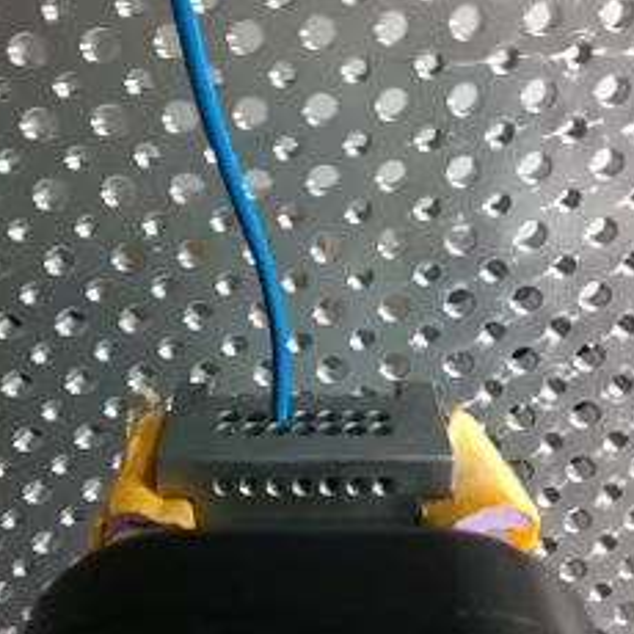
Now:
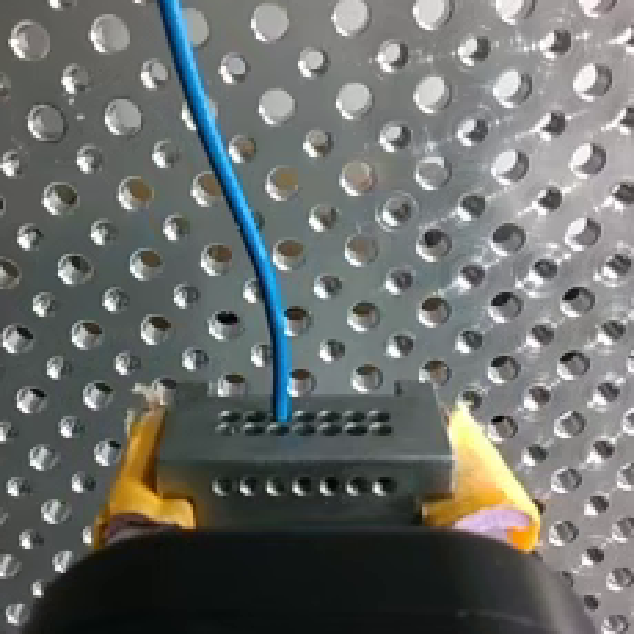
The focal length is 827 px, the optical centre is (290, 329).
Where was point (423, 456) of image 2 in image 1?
moved
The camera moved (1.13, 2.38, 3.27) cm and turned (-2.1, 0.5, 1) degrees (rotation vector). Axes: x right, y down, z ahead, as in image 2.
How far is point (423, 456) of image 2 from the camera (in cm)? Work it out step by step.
Match in image 1: it moved, so can't triangulate
Depth ≈ 12.0 cm
